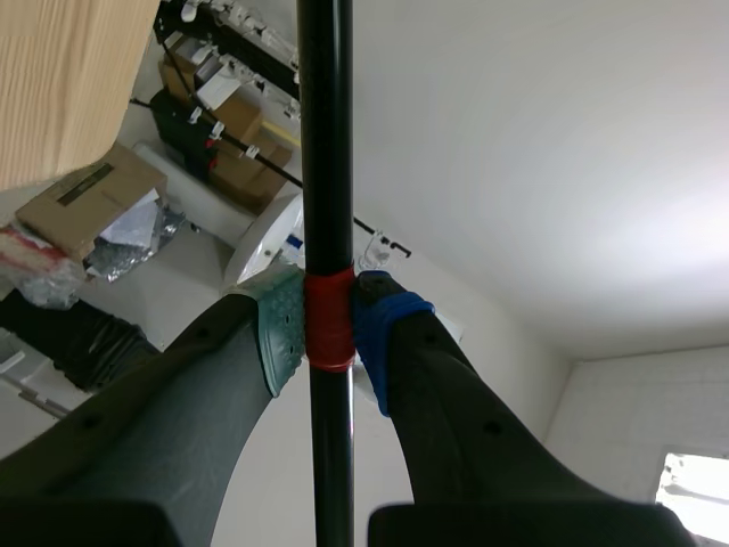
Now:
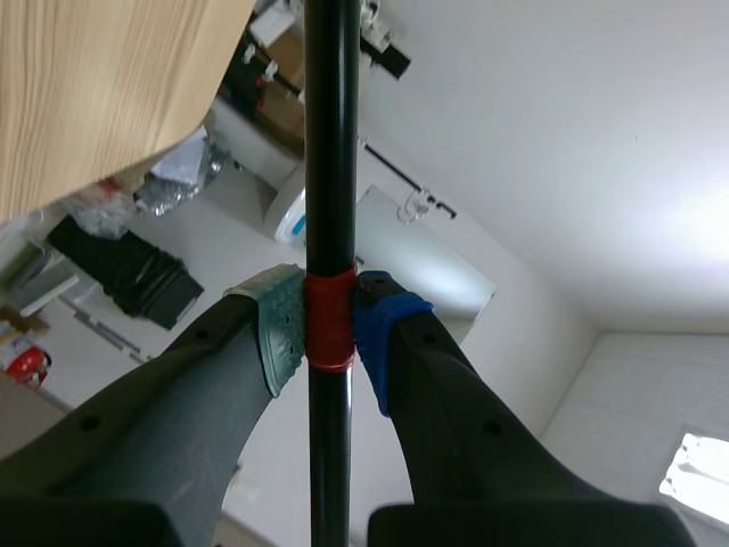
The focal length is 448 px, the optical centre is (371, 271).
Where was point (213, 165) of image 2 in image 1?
[168, 228]
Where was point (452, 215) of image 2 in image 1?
[407, 255]
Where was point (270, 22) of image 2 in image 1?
[216, 87]
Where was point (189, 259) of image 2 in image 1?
[146, 324]
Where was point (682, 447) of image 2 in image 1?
[666, 468]
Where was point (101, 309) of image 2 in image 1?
[51, 386]
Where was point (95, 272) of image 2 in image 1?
[43, 347]
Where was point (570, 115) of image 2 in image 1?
[508, 150]
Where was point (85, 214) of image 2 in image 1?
[32, 285]
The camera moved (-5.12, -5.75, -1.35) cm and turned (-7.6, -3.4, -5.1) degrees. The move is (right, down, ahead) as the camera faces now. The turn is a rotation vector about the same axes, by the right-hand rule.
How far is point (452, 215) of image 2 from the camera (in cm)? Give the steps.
Same point in image 1: (407, 255)
Lens distortion: small
Without the rotation = (407, 255) rotated by (7.6, 3.4, 5.1) degrees = (439, 199)
Shift in y = 199 - 215 = -16 px
Pixels from centre = 199 - 271 = -72 px
Depth = (focal length × move down - pixels from centre × move ahead) / shift = (448 × (-5.75) - (-72) × (-1.35)) / (-16) = (-2576 - 97.2) / (-16) = -2673.2 / (-16) = 167.1 cm
